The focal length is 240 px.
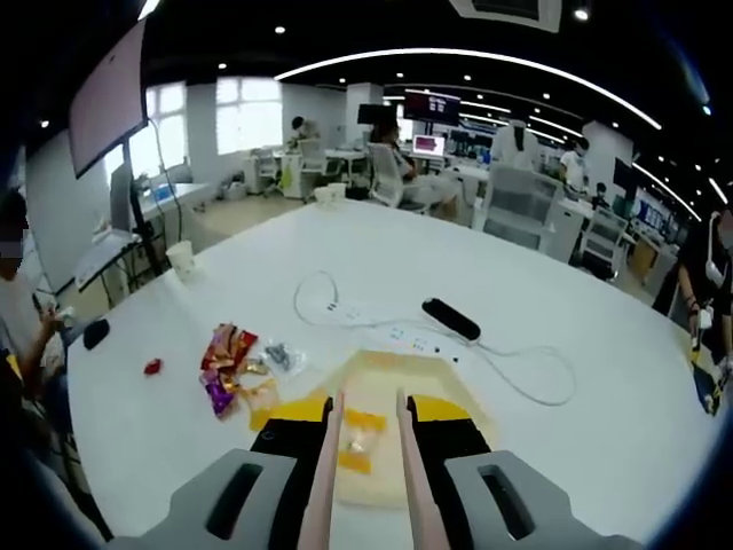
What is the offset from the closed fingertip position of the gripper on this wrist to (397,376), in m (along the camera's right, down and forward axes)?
(0.026, 0.071, 0.185)

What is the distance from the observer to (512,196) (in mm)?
1183

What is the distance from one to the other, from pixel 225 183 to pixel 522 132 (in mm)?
4817

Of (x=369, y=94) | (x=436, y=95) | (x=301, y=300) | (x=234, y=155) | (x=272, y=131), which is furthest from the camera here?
(x=369, y=94)

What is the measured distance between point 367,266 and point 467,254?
287 millimetres

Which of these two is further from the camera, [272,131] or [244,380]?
[272,131]

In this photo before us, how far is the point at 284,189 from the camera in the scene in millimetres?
3737

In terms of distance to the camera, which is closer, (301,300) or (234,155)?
(301,300)

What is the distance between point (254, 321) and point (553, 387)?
1.700 ft

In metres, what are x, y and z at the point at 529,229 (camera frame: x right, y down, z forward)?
(0.963, -0.327, 1.215)

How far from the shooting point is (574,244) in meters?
1.78

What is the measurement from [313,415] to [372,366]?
0.804ft

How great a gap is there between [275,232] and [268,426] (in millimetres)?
721

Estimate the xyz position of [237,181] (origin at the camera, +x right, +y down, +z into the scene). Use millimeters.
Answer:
(-2672, -2060, 4060)

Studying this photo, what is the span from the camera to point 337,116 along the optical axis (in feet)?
17.51

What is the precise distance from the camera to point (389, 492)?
0.17m

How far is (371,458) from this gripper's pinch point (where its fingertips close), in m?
0.15

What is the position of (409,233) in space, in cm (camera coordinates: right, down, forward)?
(12.0, -15.5, 72.8)

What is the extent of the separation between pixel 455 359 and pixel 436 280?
0.21 meters

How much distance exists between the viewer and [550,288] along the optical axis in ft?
1.67

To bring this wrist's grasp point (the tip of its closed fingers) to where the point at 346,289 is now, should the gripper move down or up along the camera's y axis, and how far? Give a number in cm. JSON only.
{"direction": "up", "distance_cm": 4.4}

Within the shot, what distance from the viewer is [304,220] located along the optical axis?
2.598 ft

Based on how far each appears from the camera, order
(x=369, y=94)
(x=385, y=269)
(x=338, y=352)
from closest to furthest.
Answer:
(x=338, y=352) → (x=385, y=269) → (x=369, y=94)

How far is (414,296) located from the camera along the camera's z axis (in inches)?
18.40

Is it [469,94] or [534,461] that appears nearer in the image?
[534,461]

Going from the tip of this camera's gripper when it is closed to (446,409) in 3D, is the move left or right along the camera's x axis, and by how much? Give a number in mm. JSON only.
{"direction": "right", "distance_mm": 21}

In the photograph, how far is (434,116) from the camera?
6.688 feet
